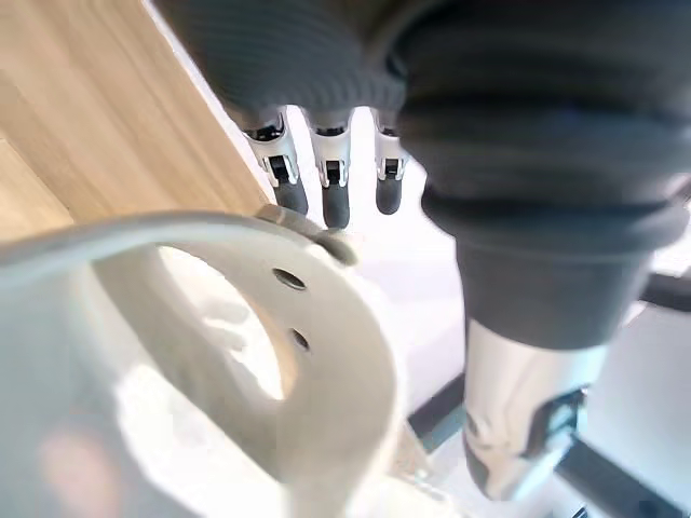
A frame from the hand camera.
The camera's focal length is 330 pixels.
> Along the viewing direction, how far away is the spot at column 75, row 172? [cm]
It's roughly 13.7 centimetres from the lens.
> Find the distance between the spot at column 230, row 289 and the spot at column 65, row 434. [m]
About 0.093 metres.
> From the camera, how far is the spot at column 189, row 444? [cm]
It's roughly 14.7 centimetres from the lens.
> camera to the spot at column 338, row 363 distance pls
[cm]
Its depth is about 11.2 centimetres.
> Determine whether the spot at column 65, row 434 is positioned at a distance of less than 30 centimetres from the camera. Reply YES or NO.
YES
